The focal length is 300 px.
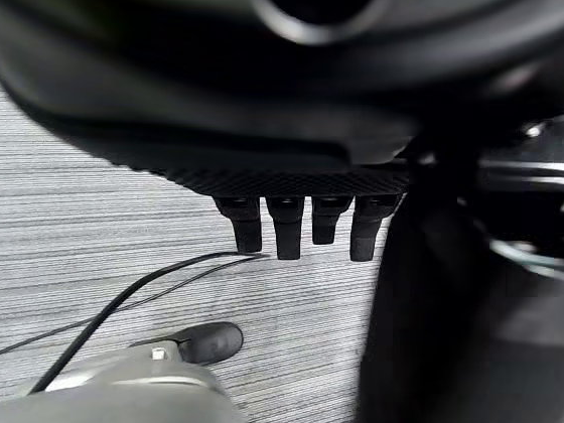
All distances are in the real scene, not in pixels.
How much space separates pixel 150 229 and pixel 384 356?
584 millimetres

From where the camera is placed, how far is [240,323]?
56.1 cm

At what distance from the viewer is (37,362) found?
0.519m

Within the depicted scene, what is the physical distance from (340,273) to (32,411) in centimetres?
53.1

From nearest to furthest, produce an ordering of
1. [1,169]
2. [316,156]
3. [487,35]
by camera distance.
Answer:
[487,35]
[316,156]
[1,169]

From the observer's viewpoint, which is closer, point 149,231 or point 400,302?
point 400,302

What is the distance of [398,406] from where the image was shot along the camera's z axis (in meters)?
0.074

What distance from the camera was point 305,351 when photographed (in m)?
0.576

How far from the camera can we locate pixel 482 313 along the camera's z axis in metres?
0.056

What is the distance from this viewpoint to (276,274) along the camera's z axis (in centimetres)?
59.4

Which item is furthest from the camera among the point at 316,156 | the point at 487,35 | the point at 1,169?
the point at 1,169

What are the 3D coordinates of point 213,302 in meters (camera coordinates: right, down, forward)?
(-0.124, 0.167, 0.559)

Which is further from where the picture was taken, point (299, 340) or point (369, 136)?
point (299, 340)

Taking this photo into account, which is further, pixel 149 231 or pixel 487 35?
pixel 149 231

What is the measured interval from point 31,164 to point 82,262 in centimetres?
19.2

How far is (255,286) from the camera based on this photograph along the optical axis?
0.580 metres

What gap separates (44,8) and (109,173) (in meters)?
0.626

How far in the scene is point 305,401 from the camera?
558mm

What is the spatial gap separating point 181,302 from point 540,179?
1.877ft

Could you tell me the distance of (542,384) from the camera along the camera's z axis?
5.5cm

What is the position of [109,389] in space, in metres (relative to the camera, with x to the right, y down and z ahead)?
(-0.100, 0.104, 0.183)

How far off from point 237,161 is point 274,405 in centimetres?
59.7

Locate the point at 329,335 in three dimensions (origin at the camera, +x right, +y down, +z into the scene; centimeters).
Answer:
(9.6, 25.0, 59.2)
